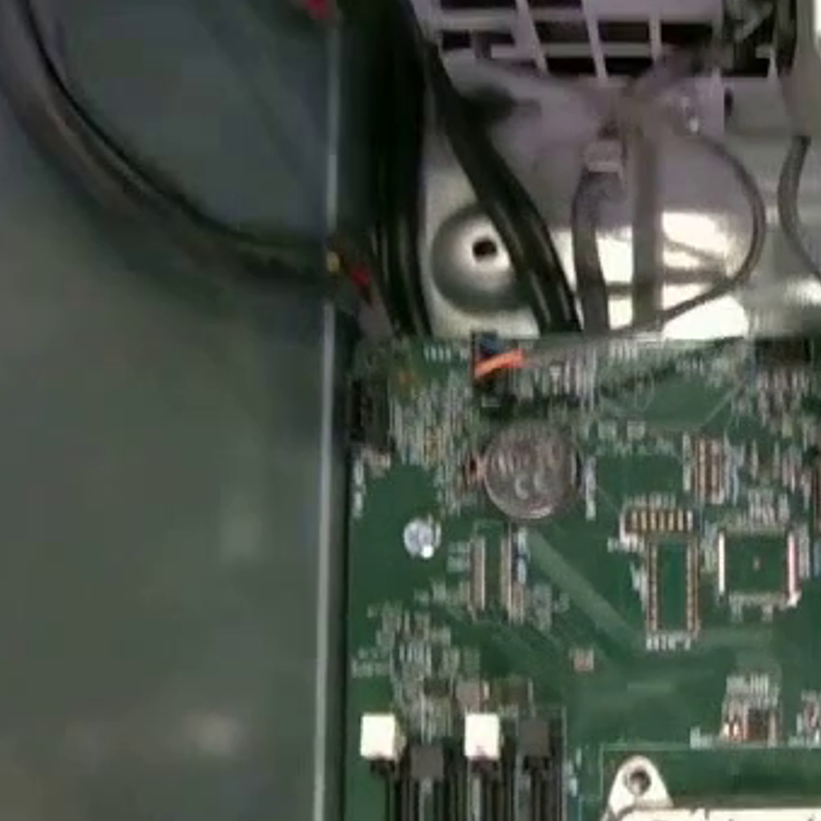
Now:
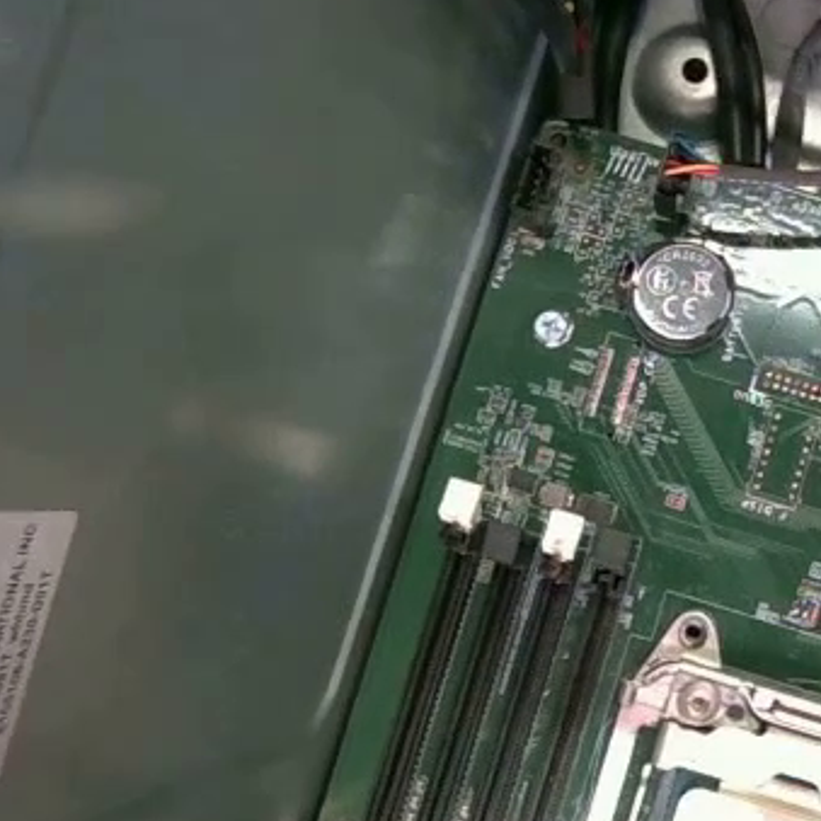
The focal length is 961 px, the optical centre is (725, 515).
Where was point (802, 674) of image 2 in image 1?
[749, 786]
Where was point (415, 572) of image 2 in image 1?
[361, 809]
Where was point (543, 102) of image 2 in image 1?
[348, 334]
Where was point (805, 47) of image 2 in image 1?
[580, 197]
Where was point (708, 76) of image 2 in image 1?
[498, 249]
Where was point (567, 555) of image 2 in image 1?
[493, 753]
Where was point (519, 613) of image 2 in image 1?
[470, 813]
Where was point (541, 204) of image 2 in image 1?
[376, 424]
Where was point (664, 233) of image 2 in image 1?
[497, 419]
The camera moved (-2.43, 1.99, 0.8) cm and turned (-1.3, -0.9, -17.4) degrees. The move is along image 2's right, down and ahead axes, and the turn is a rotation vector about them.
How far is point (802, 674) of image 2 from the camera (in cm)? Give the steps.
In image 1: (749, 786)
Lens distortion: small
Without the rotation = (749, 786) rotated by (1.3, 0.9, 17.4) degrees = (685, 760)
Parallax in x = 685 - 802 = -117 px
Pixels from centre = 685 - 725 = -40 px
Depth = (focal length * move right - pixels from centre * move ahead) / parallax = (961 * (-2.43) - (-40) * 0.8) / (-117) = (-2335.23 - (-32)) / (-117) = -2303.23 / (-117) = 19.7 cm
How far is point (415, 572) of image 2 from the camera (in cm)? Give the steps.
In image 1: (361, 809)
Lens distortion: small
Without the rotation = (361, 809) rotated by (1.3, 0.9, 17.4) degrees = (313, 666)
Parallax in x = 313 - 415 = -102 px
Pixels from centre = 313 - 725 = -412 px
Depth = (focal length * move right - pixels from centre * move ahead) / parallax = (961 * (-2.43) - (-412) * 0.8) / (-102) = (-2335.23 - (-329.6)) / (-102) = -2005.63 / (-102) = 19.7 cm
